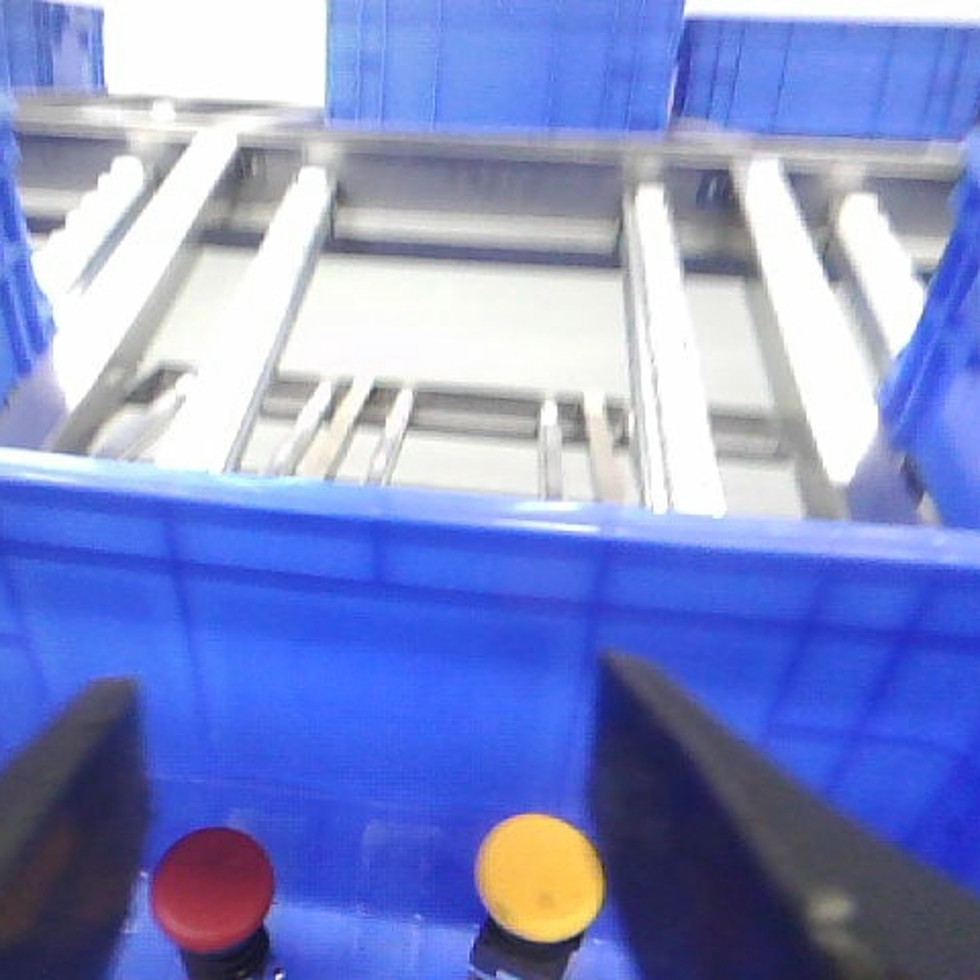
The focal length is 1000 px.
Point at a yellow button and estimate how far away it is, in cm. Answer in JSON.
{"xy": [542, 883], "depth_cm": 30.6}
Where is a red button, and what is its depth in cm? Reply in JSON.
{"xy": [215, 883], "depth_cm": 31.3}
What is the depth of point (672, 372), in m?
0.69
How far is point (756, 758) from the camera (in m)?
0.09
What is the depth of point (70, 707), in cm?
10.1
